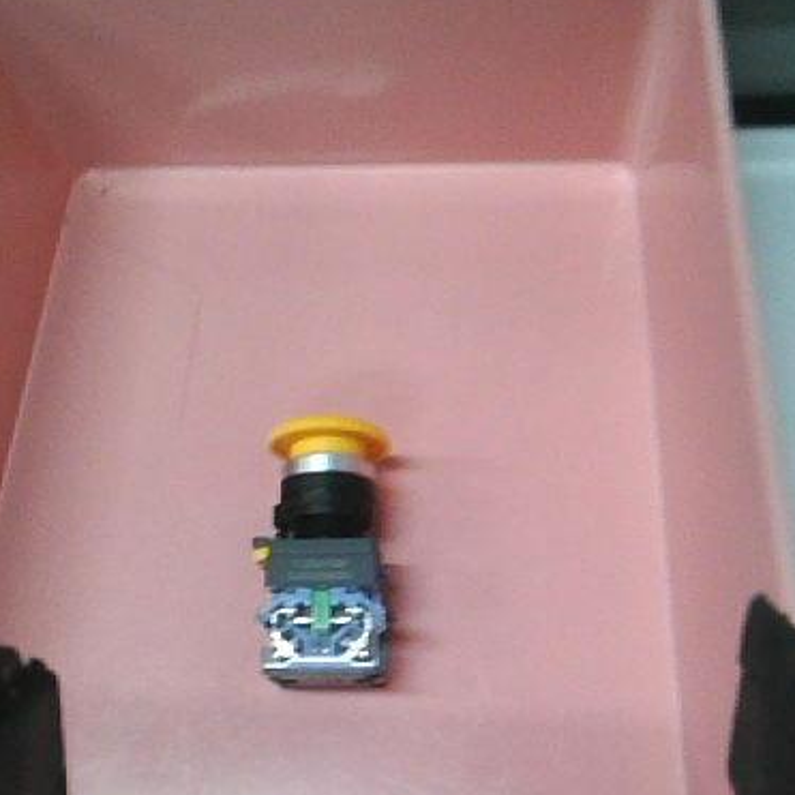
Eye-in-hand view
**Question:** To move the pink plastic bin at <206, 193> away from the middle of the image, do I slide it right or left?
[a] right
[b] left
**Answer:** b

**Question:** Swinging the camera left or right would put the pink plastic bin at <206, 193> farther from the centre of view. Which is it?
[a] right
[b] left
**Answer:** a

